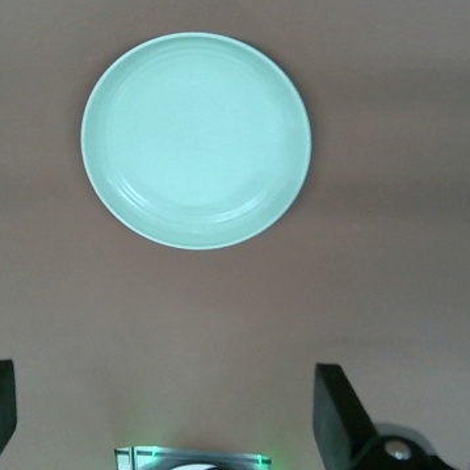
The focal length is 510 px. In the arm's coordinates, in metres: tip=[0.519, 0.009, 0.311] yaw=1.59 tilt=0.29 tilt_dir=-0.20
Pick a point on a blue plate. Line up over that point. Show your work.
Blue plate: pixel (194, 138)
Where the gripper would land: (208, 119)
Offset right in the image ≈ -0.013 m
Offset up in the image ≈ -0.017 m
Image right, in the arm's axes = (cos(yaw), sin(yaw)) = (cos(1.59), sin(1.59)) = (-0.019, 1.000)
Image up, in the arm's axes = (-sin(yaw), cos(yaw)) = (-1.000, -0.019)
Move = offset right × image right + offset up × image up = -0.013 × (-0.019, 1.000) + (-0.017) × (-1.000, -0.019) = (0.017, -0.013) m
Target = tip + move = (0.519, 0.009) + (0.017, -0.013) = (0.536, -0.004) m
Length of the move = √(0.017² + (-0.013)²) = 0.021 m
Lined up already (within 0.02 m)? 0.021 ≥ 0.02, so no
